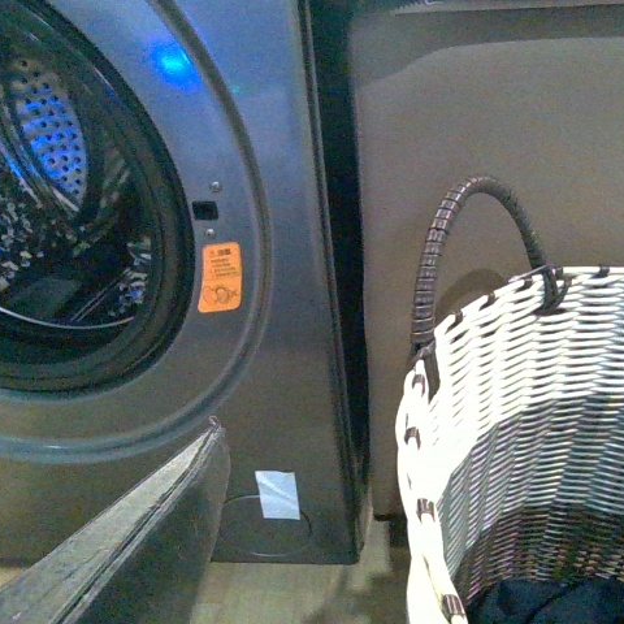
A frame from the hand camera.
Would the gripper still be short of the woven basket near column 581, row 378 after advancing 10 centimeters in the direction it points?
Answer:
Yes
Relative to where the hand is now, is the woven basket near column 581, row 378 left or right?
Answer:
Right, judging by the image.
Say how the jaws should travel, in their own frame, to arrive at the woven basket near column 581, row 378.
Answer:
Move 15.0 centimeters right, 18.2 centimeters down and 26.1 centimeters forward.
